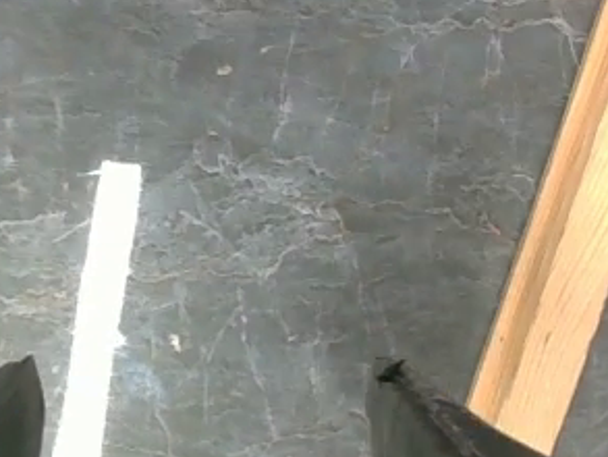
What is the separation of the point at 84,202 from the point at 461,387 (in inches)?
4.49

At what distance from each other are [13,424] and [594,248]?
145 millimetres

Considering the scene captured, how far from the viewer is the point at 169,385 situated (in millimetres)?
247

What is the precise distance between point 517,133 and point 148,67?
99 millimetres

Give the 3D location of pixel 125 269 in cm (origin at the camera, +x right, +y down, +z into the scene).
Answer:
(-5.0, 1.1, 24.7)

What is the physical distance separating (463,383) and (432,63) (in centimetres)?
8.3

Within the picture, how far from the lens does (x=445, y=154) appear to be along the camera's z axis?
238mm

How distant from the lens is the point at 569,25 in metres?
0.233

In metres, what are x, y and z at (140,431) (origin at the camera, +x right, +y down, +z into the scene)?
(-0.047, 0.057, 0.248)

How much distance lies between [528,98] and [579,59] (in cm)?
1.5

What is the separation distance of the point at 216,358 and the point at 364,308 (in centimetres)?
4.3

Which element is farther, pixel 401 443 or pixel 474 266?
pixel 474 266

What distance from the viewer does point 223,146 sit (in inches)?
9.56

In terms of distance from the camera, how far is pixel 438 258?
0.239 metres

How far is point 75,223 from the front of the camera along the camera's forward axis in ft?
0.813

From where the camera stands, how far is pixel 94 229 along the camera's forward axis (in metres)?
0.247

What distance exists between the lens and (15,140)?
0.815ft

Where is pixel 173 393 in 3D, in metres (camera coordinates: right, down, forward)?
(-0.037, 0.046, 0.247)

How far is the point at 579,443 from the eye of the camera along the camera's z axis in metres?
0.237
